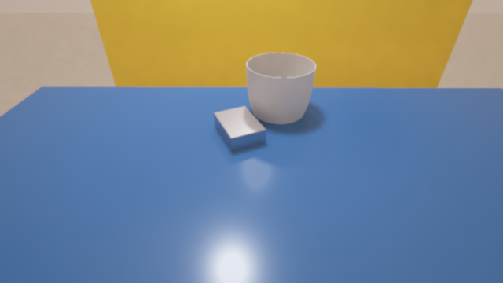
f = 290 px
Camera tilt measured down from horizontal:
36°
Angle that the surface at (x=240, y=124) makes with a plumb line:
90°
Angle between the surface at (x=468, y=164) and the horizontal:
0°
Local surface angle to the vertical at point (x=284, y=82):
0°
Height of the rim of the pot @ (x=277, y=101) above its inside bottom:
8.0 centimeters
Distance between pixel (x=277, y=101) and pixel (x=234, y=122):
7.7 centimeters
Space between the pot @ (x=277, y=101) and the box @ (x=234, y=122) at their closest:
1.3 centimeters
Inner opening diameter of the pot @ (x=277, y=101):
11.3 centimeters
